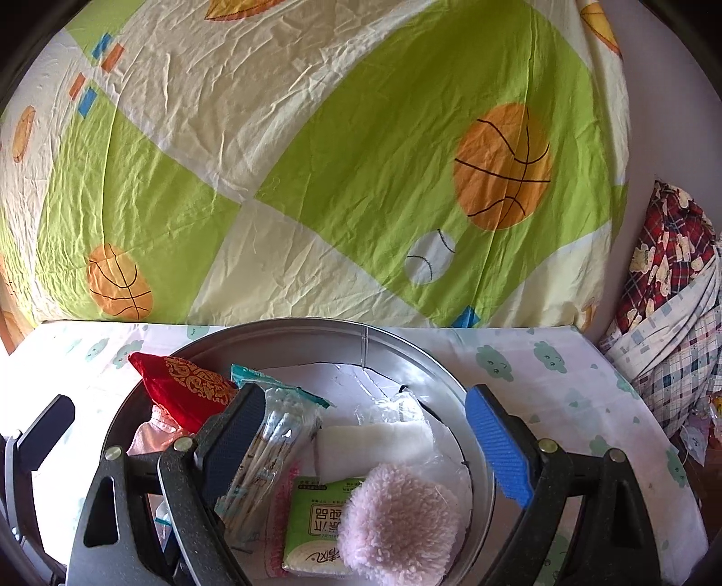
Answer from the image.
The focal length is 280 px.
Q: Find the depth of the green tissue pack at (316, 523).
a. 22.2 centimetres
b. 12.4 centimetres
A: b
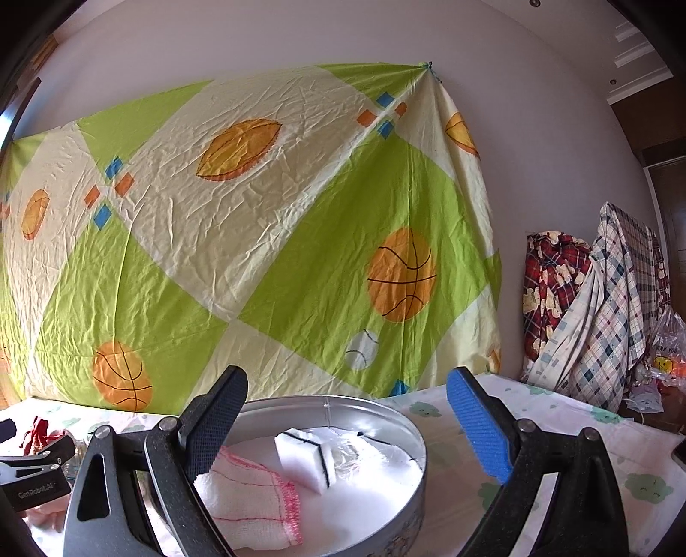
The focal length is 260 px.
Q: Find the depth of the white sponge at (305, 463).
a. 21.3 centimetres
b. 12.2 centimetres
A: a
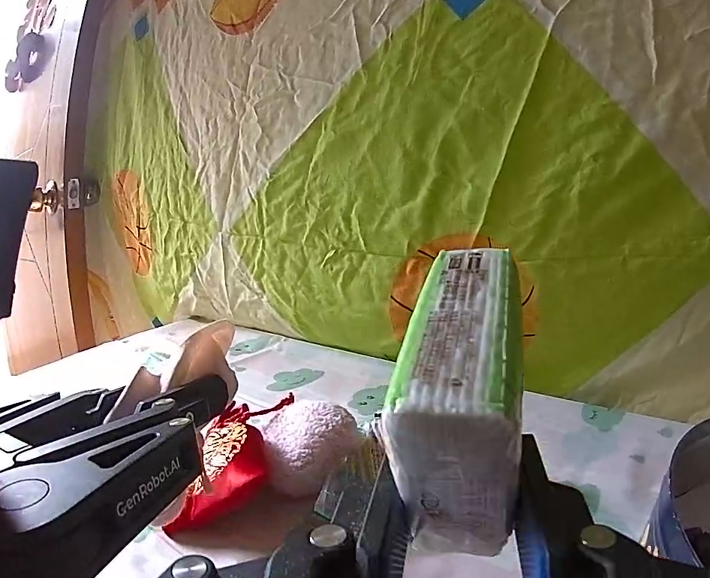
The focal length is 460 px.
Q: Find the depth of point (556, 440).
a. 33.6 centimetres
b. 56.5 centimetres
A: a
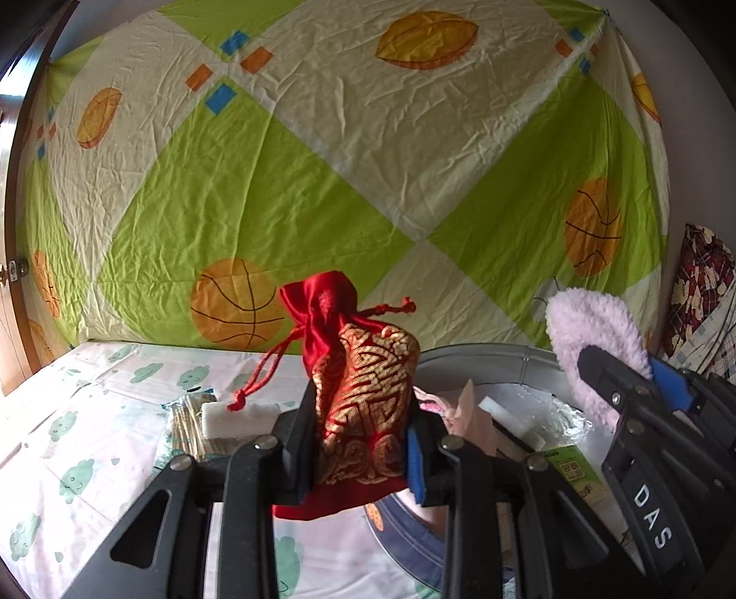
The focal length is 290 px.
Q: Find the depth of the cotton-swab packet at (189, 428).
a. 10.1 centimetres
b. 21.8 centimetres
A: b
